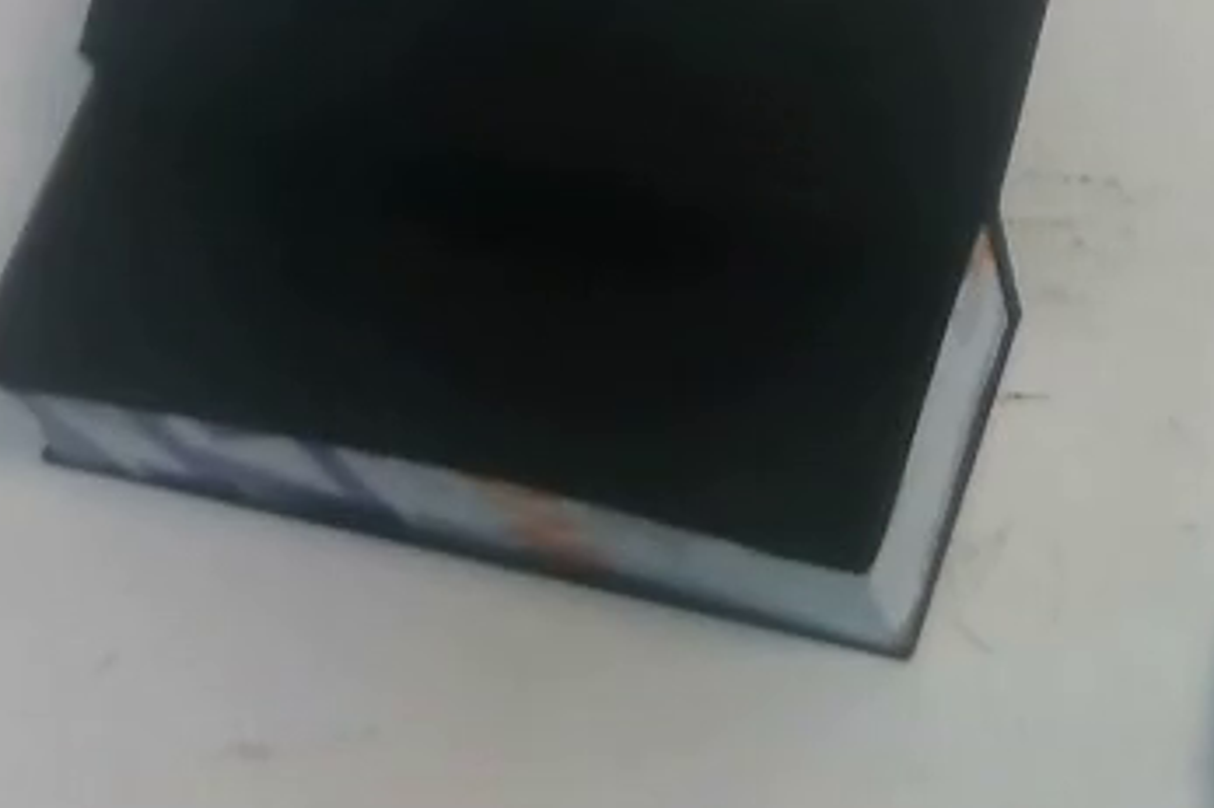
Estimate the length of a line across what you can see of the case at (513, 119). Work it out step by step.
Physical size ≈ 16.1 cm
Edges: (88, 21), (1002, 232)
Size in pixels = √((1002 - 88)² + (232 - 21)²) = 938 px
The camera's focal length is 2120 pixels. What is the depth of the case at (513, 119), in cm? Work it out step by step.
Distance from the camera = focal length · physical size / size in pixels = 2120 · 16.1 / 938 = 36.4 cm
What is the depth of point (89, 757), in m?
0.382
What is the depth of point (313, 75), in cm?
35.3
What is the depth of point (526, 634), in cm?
37.3
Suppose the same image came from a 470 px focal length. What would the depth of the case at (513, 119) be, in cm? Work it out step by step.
Distance from the camera = focal length · physical size / size in pixels = 470 · 16.1 / 938 = 8.1 cm
